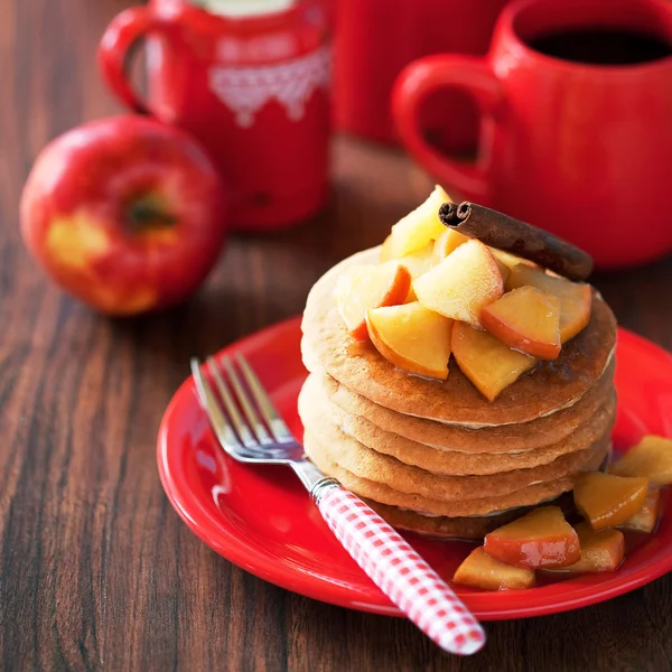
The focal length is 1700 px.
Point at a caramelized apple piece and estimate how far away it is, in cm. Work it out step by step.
Pixel: (535, 540)
Edges: (484, 544), (578, 538)
Apparent size = √((578 - 484)² + (544 - 538)²) = 94 px
True size ≈ 2.9 cm
Depth = focal length × true size / apparent size = 1700 × 2.9 / 94 = 52.4 cm
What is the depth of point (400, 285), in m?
0.531
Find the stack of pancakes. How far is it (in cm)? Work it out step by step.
Pixel: (451, 423)
Edges: (299, 410), (608, 439)
Apparent size = √((608 - 299)² + (439 - 410)²) = 310 px
True size ≈ 9.7 cm
Depth = focal length × true size / apparent size = 1700 × 9.7 / 310 = 53.2 cm
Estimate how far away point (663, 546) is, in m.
0.524
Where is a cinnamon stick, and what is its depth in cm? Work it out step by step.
Pixel: (518, 239)
Edges: (440, 207), (591, 269)
Apparent size = √((591 - 440)² + (269 - 207)²) = 163 px
True size ≈ 5.3 cm
Depth = focal length × true size / apparent size = 1700 × 5.3 / 163 = 55.3 cm
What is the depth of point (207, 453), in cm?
57.9
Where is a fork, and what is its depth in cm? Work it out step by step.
Pixel: (334, 504)
Edges: (193, 358), (477, 650)
Apparent size = √((477 - 193)² + (650 - 358)²) = 407 px
True size ≈ 12.6 cm
Depth = focal length × true size / apparent size = 1700 × 12.6 / 407 = 52.6 cm
